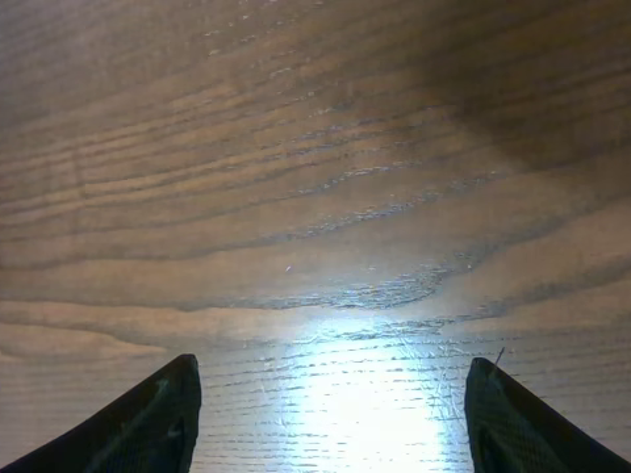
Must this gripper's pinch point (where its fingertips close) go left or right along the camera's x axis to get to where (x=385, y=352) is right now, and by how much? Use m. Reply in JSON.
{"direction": "right", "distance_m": 0.027}

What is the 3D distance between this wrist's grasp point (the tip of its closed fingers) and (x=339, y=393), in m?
0.105

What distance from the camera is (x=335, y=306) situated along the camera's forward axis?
187 mm

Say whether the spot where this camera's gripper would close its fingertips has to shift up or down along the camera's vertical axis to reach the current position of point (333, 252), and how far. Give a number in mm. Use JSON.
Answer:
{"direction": "up", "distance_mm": 27}

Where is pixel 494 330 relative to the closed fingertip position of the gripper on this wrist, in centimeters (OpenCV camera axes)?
(6.8, 0.3, 7.3)

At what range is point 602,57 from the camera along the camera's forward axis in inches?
5.59

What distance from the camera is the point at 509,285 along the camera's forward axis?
163 millimetres

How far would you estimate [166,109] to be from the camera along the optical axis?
19.9 cm

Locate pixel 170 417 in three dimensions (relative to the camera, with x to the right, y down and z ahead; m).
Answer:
(-0.028, 0.035, 0.085)

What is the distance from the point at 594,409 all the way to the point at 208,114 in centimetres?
20.1

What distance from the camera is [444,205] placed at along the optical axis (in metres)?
0.166

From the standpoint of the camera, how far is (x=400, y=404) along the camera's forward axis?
7.27 inches

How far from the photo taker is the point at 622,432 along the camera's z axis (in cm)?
15.8

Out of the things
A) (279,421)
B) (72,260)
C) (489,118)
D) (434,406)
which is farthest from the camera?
(72,260)

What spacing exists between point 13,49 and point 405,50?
0.199m

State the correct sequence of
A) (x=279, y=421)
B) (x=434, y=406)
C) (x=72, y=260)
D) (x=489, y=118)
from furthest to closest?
(x=72, y=260) > (x=279, y=421) > (x=434, y=406) > (x=489, y=118)

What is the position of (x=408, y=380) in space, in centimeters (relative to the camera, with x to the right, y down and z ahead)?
(4.0, 6.2, 18.2)

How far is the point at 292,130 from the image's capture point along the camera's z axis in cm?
18.2

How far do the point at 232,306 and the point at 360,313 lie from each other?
62 millimetres

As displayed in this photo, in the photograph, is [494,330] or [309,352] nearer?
[494,330]

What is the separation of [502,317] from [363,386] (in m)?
0.067

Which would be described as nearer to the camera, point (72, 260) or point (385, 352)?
point (385, 352)

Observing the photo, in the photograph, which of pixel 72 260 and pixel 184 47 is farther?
pixel 72 260

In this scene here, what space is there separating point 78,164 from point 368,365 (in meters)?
0.175

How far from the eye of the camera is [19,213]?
0.782 ft

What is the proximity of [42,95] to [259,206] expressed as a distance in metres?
0.131

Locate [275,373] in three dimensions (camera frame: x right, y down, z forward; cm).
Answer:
(-1.9, 6.5, 20.2)
